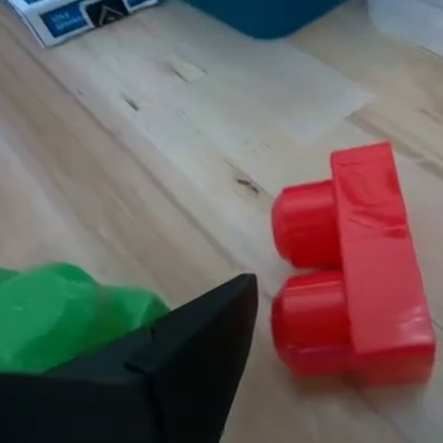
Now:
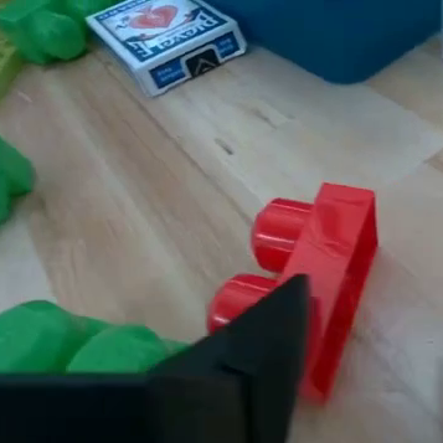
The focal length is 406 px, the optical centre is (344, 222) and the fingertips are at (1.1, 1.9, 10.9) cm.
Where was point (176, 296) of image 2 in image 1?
[68, 259]
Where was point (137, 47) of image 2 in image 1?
out of view
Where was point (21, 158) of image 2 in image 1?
out of view
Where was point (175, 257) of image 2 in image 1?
[67, 218]
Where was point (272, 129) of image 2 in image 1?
[185, 84]
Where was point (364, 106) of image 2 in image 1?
[285, 62]
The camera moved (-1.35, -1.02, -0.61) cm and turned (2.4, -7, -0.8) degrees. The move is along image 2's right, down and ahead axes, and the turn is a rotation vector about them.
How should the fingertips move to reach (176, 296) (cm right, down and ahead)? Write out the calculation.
Same point in image 1: (68, 259)
Lens distortion: small
Without the rotation = (68, 259) rotated by (-2.4, 7, 0.8) degrees = (134, 270)
Parallax in x = 134 - 176 = -42 px
Pixels from centre = 134 - 344 = -210 px
Depth = (focal length * move right - pixels from centre * move ahead) / parallax = (406 * (-1.35) - (-210) * (-0.61)) / (-42) = (-548.1 - 128.1) / (-42) = -676.2 / (-42) = 16.1 cm
Right of the camera = (x - centre x) * depth / focal length = (176 - 344) * 16.1 / 406 = -6.7 cm
Down from the camera = (y - centre y) * depth / focal length = (296 - 222) * 16.1 / 406 = 2.9 cm
Offset = (right, down, depth) - fingertips = (-6.7, 2.9, 16.1) - (1.1, 1.9, 10.9) = (-7.8, 1.0, 5.2) cm
Would the fingertips close on that exact spot? no
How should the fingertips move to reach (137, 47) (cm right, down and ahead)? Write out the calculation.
Same point in image 1: out of view, so can't triangulate
Depth by eye ~ 23.3 cm
Right of the camera ~ -12.0 cm
Down from the camera ~ -10.2 cm
Offset = (right, down, depth) - fingertips = (-12.0, -10.2, 23.3) - (1.1, 1.9, 10.9) = (-13.1, -12.1, 12.4) cm
Would the fingertips close on that exact spot? no
